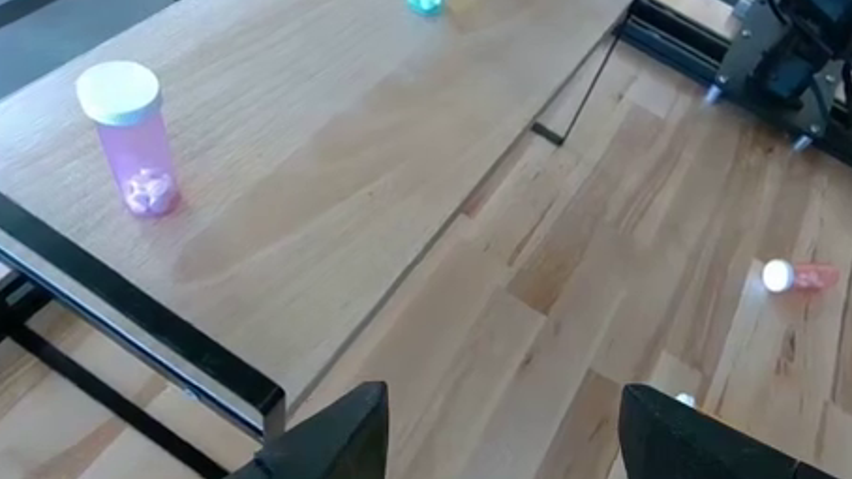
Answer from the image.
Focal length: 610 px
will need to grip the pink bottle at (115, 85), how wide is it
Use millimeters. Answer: 22
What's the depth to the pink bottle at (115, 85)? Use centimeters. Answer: 21.1
